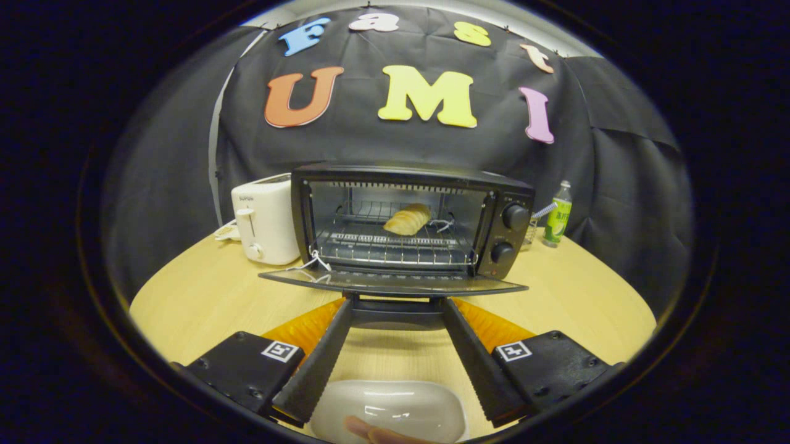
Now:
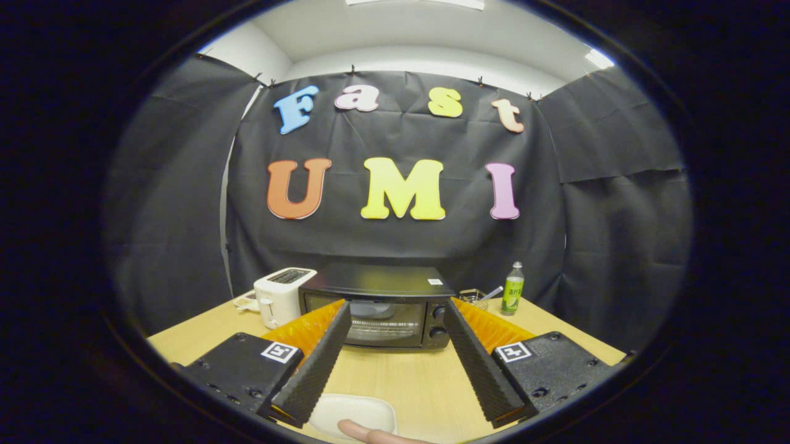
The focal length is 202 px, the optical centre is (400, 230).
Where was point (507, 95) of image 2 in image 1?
[534, 45]
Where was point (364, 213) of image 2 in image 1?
[382, 114]
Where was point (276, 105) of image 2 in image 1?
[282, 37]
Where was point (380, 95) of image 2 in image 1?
[400, 21]
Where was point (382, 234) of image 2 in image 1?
[403, 138]
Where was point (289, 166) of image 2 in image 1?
[293, 78]
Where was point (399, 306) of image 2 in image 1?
[452, 194]
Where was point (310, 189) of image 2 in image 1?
[316, 95]
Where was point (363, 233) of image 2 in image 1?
[379, 136]
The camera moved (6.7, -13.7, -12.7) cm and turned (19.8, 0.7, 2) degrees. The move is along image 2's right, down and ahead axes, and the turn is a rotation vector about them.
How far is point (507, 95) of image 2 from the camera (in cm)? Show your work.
Same point in image 1: (534, 45)
Lens distortion: too large to triangulate
Estimated depth ~ 93.6 cm
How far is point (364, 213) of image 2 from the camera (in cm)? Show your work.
Same point in image 1: (382, 114)
Lens distortion: too large to triangulate
Estimated depth ~ 81.2 cm
